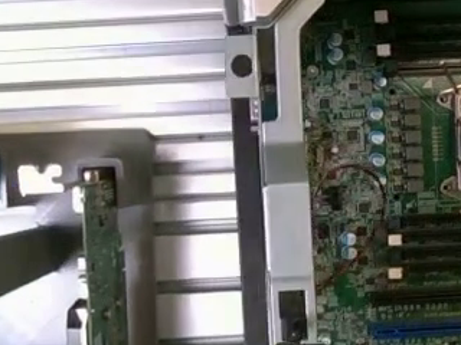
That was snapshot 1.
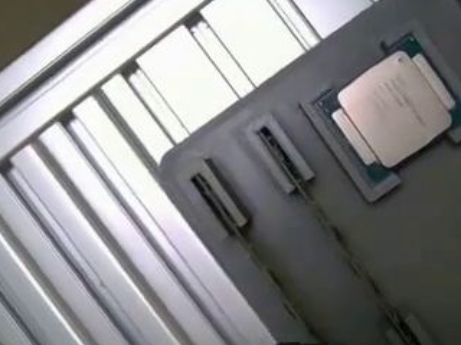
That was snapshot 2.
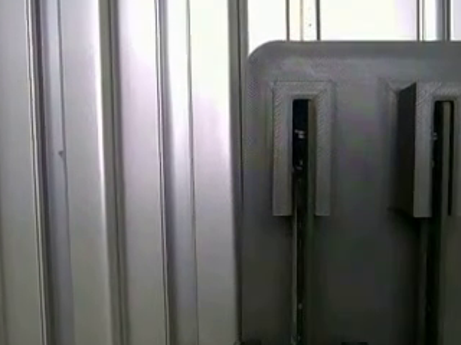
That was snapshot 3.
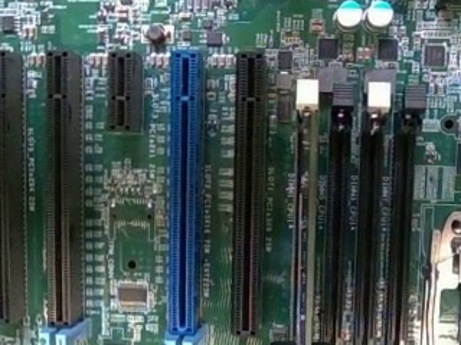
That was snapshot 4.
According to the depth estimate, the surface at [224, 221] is 18.9 centimetres from the camera.
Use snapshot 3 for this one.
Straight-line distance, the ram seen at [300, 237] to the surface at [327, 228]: 1.8 centimetres.
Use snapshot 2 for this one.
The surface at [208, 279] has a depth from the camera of 28.1 centimetres.
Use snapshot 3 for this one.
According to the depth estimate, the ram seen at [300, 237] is 15.2 centimetres from the camera.
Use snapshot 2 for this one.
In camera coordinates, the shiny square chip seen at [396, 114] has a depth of 25.2 centimetres.
